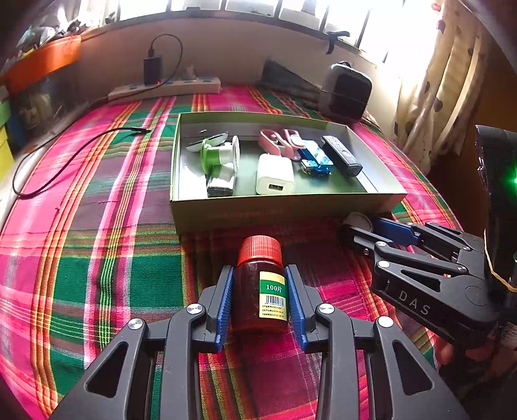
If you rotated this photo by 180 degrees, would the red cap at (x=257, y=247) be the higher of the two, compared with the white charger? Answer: yes
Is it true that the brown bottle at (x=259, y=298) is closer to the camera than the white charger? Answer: yes
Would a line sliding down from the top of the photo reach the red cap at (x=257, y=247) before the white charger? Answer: no
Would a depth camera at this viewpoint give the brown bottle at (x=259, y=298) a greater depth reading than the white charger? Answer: no
